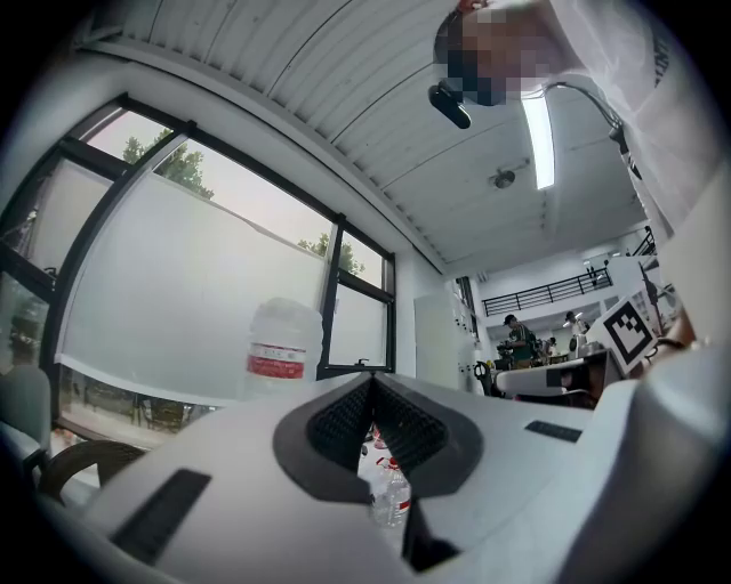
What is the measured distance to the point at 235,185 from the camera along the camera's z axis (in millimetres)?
1020

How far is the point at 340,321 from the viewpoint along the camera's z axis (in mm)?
1465

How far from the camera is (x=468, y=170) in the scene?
1409mm

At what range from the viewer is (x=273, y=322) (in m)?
0.506

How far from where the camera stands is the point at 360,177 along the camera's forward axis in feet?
4.900

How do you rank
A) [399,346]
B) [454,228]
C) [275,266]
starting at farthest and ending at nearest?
1. [454,228]
2. [399,346]
3. [275,266]

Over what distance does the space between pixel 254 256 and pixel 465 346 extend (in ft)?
6.790

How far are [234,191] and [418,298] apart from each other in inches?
78.17

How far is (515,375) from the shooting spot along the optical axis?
14.6cm

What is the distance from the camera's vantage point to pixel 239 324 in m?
0.904

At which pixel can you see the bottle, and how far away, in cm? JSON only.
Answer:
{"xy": [279, 348], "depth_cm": 49.4}

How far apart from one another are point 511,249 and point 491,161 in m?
1.660

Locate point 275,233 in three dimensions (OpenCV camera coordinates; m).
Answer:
(-0.728, -0.459, 1.223)

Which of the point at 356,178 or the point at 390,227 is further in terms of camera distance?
the point at 390,227

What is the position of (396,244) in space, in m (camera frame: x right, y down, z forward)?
(0.375, -0.612, 2.188)

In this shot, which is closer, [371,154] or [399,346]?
[371,154]

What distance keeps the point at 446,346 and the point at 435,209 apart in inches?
62.86

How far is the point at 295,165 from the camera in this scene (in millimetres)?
1222
